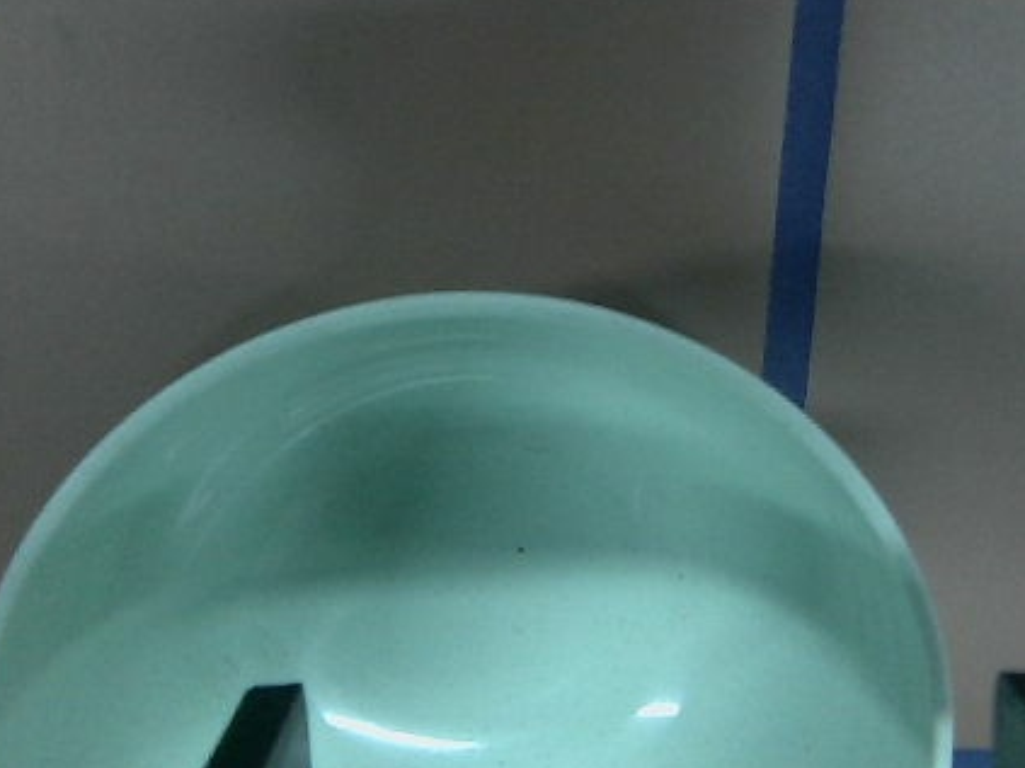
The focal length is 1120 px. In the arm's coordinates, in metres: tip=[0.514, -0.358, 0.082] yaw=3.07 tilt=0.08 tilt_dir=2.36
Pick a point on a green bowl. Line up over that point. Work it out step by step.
Green bowl: at (594, 611)
Going straight down, the gripper lands at: (602, 537)
Offset right in the picture ≈ -0.001 m
Offset up in the picture ≈ -0.016 m
Picture right, in the arm's axes = (cos(yaw), sin(yaw)) = (cos(3.07), sin(3.07)) = (-0.997, 0.072)
Picture up, in the arm's axes = (-sin(yaw), cos(yaw)) = (-0.072, -0.997)
Move = offset right × picture right + offset up × picture up = -0.001 × (-0.997, 0.072) + (-0.016) × (-0.072, -0.997) = (0.002, 0.016) m
Target = tip + move = (0.514, -0.358) + (0.002, 0.016) = (0.516, -0.342) m
Length of the move = √(0.002² + 0.016²) = 0.016 m
Lined up already (within 0.02 m)? 0.016 < 0.02, so yes
